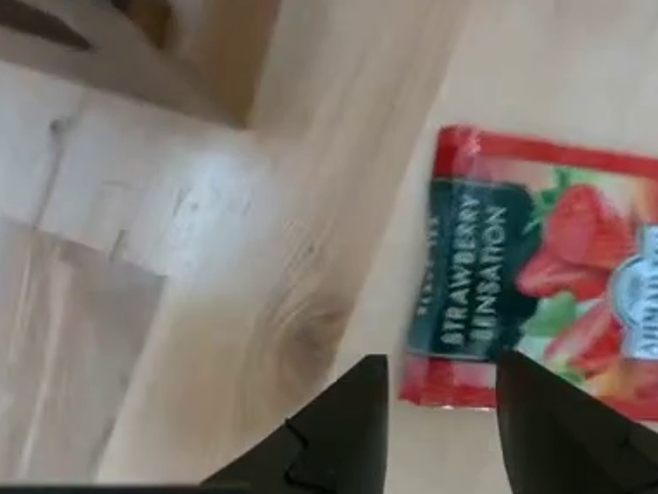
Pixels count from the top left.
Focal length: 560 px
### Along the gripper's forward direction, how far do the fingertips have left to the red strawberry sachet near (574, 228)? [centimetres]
3.6 centimetres along the approach axis.

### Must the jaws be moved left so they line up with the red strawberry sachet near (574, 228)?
No.

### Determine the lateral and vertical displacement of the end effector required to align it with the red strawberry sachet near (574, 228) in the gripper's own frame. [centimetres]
Move 3.3 centimetres right and 2.1 centimetres up.

